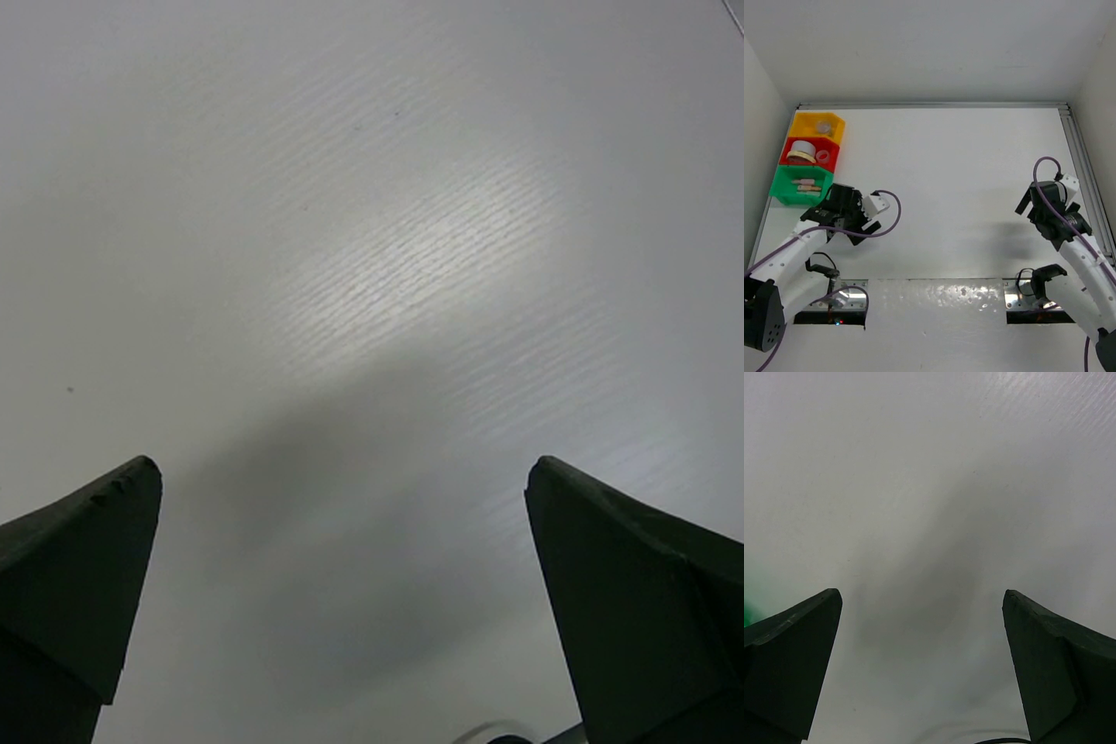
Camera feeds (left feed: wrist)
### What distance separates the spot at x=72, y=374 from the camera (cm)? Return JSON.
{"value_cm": 25.2}

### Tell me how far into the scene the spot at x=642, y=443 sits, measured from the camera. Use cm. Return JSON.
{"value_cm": 25.1}

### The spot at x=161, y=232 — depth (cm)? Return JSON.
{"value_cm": 24.9}

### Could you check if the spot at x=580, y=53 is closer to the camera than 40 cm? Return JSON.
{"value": true}

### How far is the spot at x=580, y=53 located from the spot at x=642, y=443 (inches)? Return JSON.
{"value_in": 6.2}

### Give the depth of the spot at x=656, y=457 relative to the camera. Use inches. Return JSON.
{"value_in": 9.9}

